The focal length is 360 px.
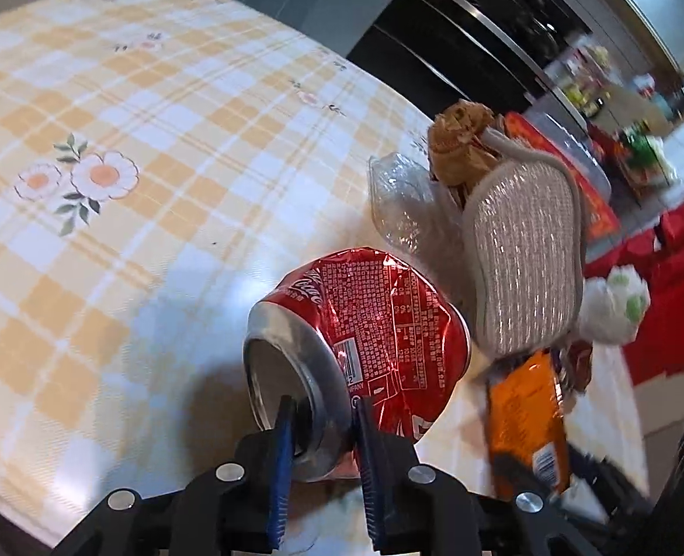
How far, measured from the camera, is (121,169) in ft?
0.533

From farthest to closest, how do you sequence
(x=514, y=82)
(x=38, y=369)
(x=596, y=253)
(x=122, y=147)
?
(x=514, y=82) > (x=596, y=253) > (x=122, y=147) > (x=38, y=369)

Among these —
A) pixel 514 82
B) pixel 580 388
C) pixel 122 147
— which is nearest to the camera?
pixel 122 147

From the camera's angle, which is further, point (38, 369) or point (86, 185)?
point (86, 185)

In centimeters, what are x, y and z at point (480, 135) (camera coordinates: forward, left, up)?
(18.2, -7.8, 8.2)

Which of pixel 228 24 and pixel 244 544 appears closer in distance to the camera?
pixel 244 544

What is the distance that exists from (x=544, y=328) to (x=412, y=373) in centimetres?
16.7

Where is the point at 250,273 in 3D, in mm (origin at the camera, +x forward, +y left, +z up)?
(177, 46, 3)

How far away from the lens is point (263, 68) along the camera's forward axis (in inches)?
12.21

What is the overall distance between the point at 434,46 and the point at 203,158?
6.023 feet

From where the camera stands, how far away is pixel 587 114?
4.839 feet

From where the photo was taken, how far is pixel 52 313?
0.110 m

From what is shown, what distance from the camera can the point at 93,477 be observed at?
0.294ft

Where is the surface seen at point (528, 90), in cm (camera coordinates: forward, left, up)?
(150.1, -97.0, 98.8)

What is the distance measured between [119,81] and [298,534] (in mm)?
299

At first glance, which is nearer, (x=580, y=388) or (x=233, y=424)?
(x=233, y=424)

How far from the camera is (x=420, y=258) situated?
0.269m

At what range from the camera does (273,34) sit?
0.387m

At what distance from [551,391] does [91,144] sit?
34.3 centimetres

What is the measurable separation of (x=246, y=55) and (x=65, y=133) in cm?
22.5

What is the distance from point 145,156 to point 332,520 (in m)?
0.212

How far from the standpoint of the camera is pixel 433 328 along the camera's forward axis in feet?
0.473

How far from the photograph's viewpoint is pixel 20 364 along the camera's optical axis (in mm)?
92
